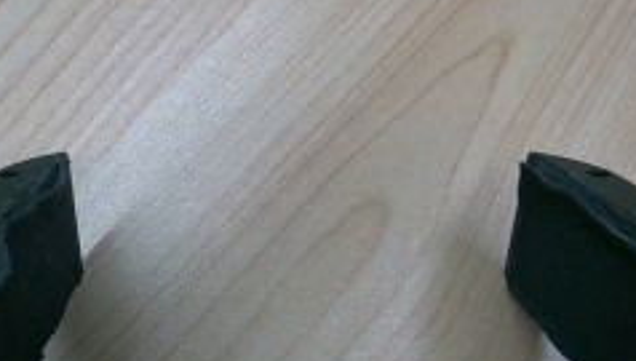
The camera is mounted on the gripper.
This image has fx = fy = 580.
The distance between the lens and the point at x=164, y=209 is 10.6 cm.
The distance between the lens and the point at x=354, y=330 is 10.0 cm.
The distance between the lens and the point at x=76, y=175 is 10.7 cm.
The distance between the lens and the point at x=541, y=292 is 8.8 cm.
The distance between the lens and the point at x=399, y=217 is 11.0 cm.
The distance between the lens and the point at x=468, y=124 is 12.1 cm.
